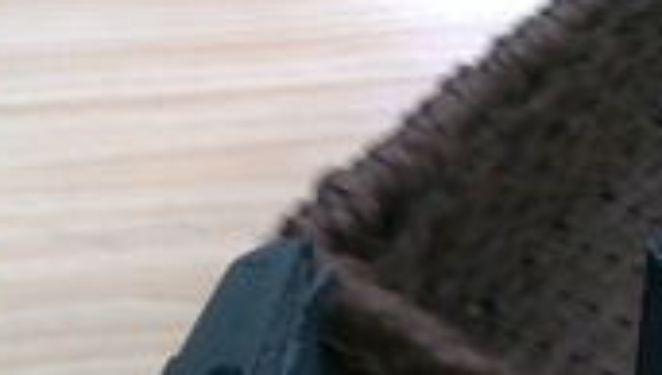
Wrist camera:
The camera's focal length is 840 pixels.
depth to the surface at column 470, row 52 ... 378 millimeters
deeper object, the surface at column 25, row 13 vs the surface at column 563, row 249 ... the surface at column 25, row 13
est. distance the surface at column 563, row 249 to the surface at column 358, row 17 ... 172 millimeters
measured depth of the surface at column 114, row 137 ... 322 millimeters
